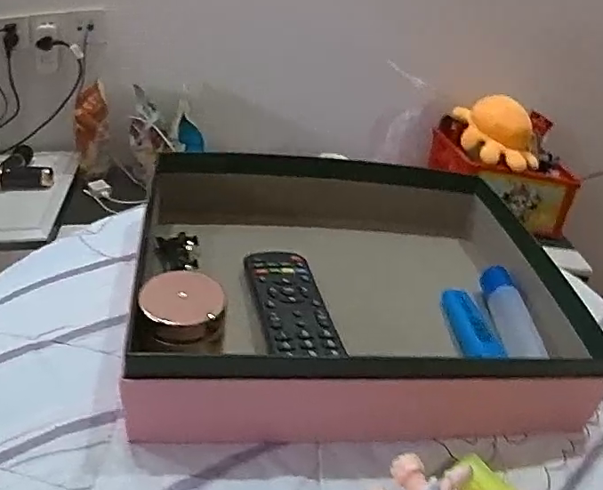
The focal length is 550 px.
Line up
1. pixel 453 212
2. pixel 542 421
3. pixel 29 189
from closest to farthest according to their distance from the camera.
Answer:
pixel 542 421
pixel 453 212
pixel 29 189

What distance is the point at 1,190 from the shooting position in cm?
102.0

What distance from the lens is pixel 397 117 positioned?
1.20 m

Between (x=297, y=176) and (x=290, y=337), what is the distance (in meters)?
0.17

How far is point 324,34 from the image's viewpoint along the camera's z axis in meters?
1.17

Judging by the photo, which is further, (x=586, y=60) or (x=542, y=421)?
(x=586, y=60)

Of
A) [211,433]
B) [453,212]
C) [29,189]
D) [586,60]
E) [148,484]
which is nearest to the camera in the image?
[148,484]

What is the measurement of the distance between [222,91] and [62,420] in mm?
1048

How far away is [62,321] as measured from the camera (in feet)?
1.05

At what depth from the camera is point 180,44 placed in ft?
3.72

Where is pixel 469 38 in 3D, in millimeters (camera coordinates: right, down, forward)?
(411, -504, 1211)

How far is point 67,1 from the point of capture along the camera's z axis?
103.4cm

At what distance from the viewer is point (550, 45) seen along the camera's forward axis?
1.24 meters

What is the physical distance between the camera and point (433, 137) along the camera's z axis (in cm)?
130.9

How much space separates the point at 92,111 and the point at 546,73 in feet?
3.59

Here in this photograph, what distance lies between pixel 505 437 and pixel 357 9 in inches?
41.94

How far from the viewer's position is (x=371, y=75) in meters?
1.23

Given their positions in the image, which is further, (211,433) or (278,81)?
(278,81)

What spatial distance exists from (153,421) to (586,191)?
1.56 m

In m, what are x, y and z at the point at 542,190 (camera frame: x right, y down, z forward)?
(0.561, -0.147, 1.188)

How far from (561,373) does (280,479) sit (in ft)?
0.54

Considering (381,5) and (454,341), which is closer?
(454,341)

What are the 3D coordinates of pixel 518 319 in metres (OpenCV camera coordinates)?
(0.149, 0.044, 0.353)
